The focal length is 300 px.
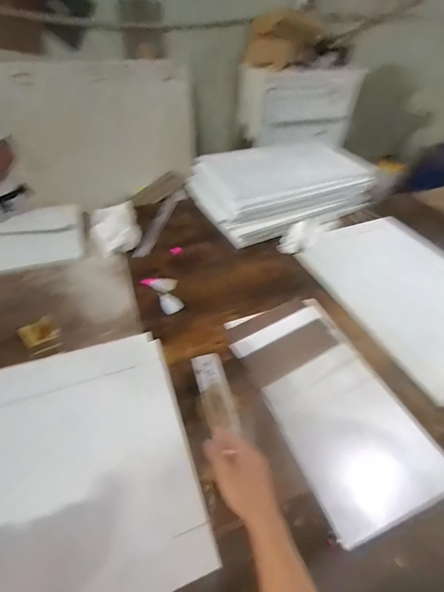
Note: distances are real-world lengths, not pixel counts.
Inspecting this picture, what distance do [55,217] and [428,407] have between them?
4.376ft

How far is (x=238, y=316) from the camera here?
0.918 metres

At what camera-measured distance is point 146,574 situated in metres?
0.383

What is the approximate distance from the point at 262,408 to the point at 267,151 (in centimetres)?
128.2

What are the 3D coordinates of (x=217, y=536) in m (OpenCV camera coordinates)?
(-0.009, 0.424, 0.533)

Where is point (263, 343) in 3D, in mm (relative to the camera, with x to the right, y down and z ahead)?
(117, 134, 854)

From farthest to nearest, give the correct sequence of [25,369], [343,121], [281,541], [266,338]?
[343,121]
[266,338]
[25,369]
[281,541]

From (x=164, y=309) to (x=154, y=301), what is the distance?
1.90 inches

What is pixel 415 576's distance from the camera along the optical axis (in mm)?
1091

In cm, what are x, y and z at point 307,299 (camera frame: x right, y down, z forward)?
(27.4, 1.2, 97.3)

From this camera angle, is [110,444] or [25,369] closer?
[110,444]

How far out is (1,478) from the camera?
1.465ft

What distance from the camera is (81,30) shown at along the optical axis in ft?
5.542

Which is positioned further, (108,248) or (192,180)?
(192,180)

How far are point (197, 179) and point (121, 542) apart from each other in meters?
1.180

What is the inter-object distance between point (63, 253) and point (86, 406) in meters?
0.962

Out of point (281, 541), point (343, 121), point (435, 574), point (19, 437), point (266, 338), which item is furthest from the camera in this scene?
point (343, 121)

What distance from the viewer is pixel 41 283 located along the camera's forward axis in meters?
0.989

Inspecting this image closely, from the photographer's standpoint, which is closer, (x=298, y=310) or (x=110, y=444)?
(x=110, y=444)

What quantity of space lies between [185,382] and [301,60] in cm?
238.8

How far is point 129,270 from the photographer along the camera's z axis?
3.532 feet

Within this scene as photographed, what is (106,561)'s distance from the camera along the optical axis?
39.0 cm

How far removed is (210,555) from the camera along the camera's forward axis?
39.4cm
